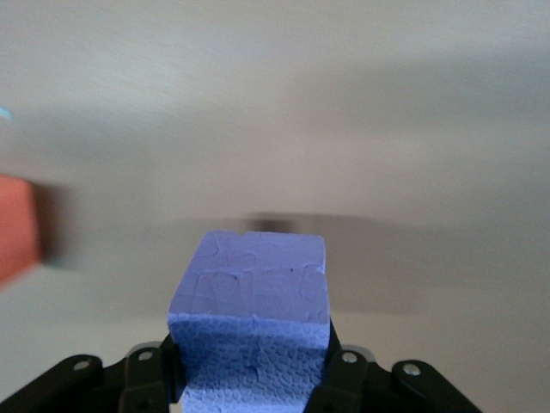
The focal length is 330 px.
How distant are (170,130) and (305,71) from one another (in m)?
0.081

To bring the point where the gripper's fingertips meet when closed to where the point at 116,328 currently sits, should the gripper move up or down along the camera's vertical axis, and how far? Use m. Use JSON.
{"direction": "down", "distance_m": 0.025}

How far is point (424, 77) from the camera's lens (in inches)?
6.40

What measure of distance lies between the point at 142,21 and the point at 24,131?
3.95 inches

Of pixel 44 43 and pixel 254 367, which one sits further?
pixel 44 43

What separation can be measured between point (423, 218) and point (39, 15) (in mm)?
233

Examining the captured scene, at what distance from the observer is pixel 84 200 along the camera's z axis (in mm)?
210

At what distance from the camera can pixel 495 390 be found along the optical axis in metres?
0.223

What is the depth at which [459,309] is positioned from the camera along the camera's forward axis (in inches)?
8.05

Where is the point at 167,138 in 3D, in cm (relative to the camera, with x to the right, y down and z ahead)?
(-6.3, -4.1, 18.9)

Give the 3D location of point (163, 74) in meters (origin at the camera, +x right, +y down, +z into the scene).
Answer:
(-0.061, -0.072, 0.177)

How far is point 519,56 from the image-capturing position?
15.5cm

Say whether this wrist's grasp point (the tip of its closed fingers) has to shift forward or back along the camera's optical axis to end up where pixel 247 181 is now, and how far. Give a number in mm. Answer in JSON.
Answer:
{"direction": "forward", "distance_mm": 28}

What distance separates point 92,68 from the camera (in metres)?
0.180

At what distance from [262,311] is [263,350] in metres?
0.015

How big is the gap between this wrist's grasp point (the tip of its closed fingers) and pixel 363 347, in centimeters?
9.4

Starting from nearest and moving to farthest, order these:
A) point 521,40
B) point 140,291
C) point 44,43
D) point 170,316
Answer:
point 170,316
point 521,40
point 44,43
point 140,291

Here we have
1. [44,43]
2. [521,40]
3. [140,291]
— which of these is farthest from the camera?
[140,291]

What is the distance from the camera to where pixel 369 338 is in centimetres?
22.0

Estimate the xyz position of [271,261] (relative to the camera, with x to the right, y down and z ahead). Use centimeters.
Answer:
(-0.3, 2.3, 14.7)

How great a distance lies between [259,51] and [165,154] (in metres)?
0.078

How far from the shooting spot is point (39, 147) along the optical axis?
20.1cm

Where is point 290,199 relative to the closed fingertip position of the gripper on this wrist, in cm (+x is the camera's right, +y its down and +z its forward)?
(1.8, -6.9, 2.9)

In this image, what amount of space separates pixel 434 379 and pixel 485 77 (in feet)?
0.460

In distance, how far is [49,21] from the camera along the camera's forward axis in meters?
0.175

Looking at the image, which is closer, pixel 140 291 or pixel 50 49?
pixel 50 49

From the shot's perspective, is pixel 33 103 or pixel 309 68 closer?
pixel 309 68
